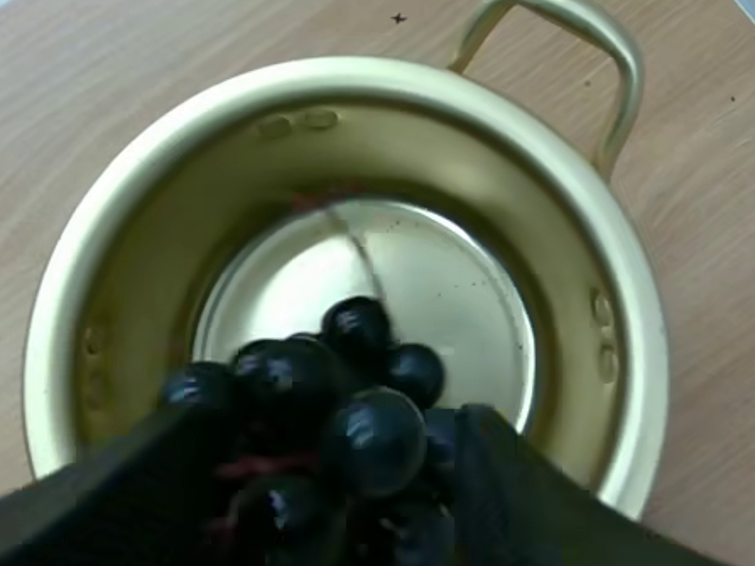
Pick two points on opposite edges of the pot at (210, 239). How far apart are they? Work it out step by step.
Real size ~ 15.3 cm
Edges: (71, 216), (644, 255)
Size in pixels = sqrt((644 - 71)**2 + (255 - 216)**2) = 574 px
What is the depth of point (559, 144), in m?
0.18
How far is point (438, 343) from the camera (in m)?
0.23
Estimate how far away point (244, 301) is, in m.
0.24
